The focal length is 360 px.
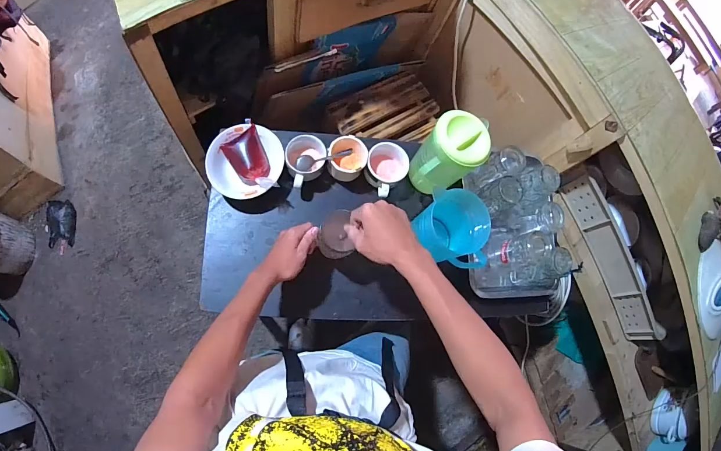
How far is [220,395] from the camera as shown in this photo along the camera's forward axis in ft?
1.212

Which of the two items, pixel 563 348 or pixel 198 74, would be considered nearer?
pixel 198 74

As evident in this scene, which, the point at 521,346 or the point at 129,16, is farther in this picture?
the point at 521,346

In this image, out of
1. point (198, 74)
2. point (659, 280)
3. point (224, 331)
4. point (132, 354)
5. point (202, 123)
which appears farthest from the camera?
point (132, 354)

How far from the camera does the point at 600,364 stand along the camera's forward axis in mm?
1313

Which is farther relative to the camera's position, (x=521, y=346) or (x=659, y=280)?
(x=521, y=346)

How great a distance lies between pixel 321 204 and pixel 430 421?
4.037 feet

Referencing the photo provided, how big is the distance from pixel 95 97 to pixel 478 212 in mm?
1838

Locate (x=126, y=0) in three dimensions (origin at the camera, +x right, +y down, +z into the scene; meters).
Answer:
(-0.413, -0.407, 0.449)

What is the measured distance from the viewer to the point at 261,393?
0.411m

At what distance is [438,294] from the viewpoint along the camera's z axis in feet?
1.489

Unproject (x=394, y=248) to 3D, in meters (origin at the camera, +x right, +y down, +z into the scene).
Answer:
(0.046, 0.032, 0.489)

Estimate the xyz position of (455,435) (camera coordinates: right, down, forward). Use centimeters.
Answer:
(43.6, 92.5, 135.9)

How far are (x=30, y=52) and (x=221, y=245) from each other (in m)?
1.650

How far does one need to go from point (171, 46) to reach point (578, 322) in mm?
1726

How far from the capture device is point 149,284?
1.238 metres

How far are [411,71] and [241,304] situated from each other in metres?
0.819

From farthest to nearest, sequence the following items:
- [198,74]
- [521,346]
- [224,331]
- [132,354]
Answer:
[521,346] → [132,354] → [198,74] → [224,331]

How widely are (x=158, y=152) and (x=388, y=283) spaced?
1221mm

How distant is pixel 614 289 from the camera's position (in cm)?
83.6

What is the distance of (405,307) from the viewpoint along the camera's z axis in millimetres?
715

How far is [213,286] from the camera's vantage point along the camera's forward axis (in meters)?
0.657

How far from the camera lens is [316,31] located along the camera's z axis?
725mm
